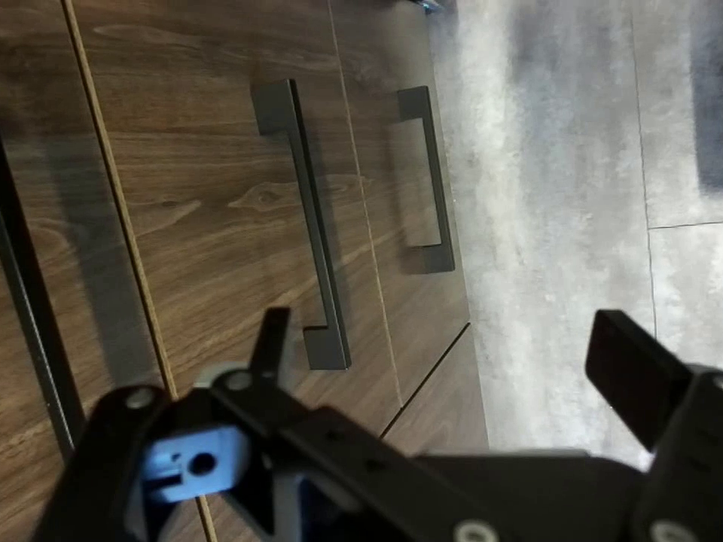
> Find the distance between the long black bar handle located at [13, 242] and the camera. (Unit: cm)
20 cm
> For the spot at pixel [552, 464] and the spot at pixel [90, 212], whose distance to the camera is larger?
the spot at pixel [90, 212]
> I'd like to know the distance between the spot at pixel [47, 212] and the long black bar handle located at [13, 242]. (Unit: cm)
5 cm
